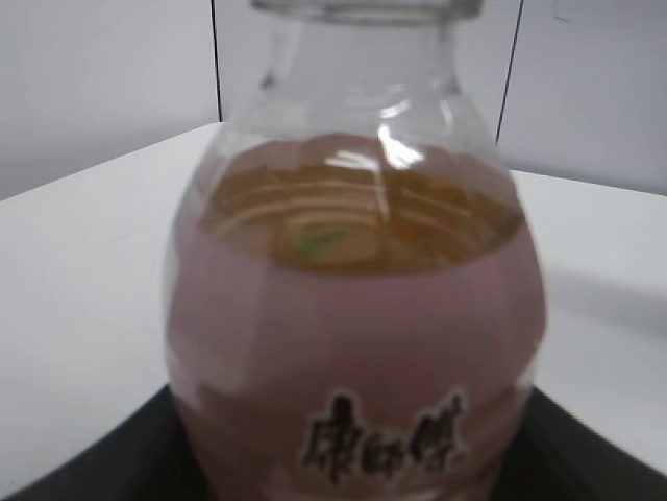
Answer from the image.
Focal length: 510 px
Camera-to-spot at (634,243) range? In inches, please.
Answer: 16.1 inches from the camera.
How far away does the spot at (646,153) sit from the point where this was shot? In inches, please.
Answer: The camera is 19.2 inches from the spot at (646,153).
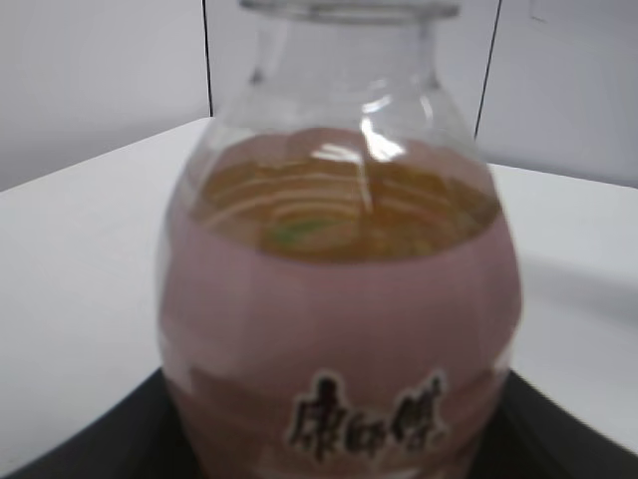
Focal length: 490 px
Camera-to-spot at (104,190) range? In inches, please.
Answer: 16.8 inches from the camera.
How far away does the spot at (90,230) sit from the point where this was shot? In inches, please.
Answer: The camera is 14.4 inches from the spot at (90,230).
